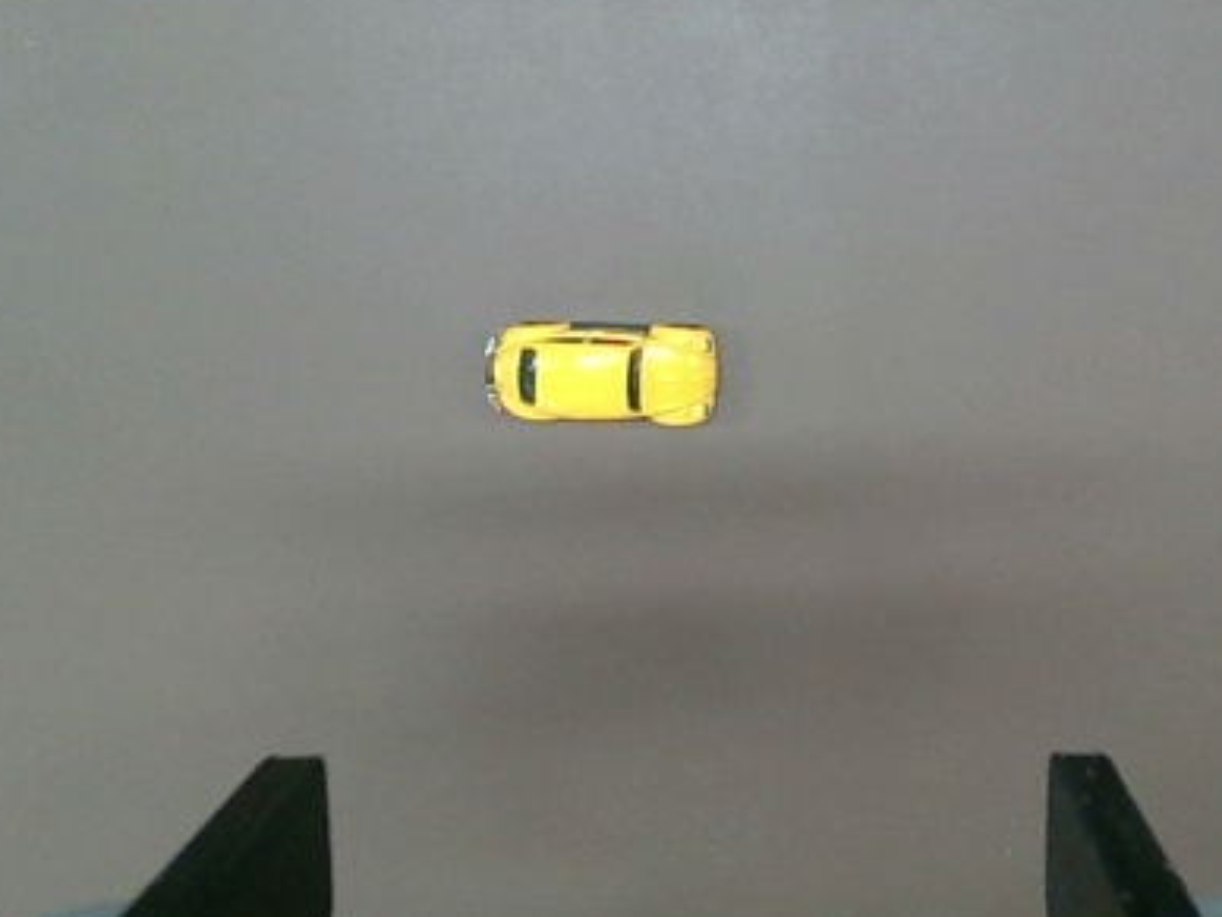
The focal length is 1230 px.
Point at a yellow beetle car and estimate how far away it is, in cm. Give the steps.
Position in the image: (552, 370)
Endpoints: (485, 369), (715, 375)
Size in pixels = sqrt((715 - 485)**2 + (375 - 369)**2) = 230 px
True size ~ 10.9 cm
Depth = focal length * true size / size in pixels = 1230 * 10.9 / 230 = 58.3 cm
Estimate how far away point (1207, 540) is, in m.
0.620
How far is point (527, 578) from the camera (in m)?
0.609
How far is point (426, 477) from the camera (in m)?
0.603
